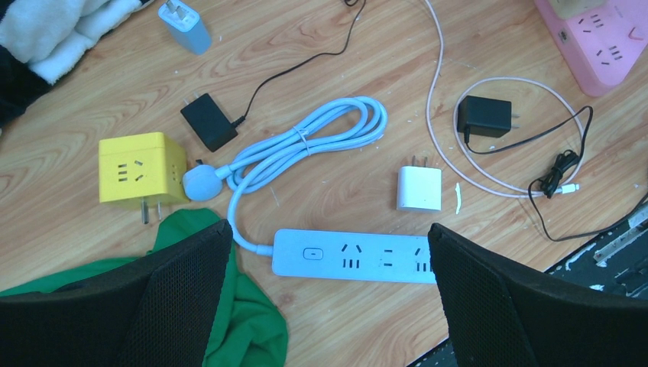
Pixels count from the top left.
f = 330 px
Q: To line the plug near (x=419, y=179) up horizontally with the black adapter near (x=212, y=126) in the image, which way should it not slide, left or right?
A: right
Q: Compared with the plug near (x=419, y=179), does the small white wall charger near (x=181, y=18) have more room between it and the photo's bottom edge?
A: yes
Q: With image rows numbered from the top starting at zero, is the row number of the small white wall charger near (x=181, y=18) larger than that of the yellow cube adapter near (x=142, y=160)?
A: no
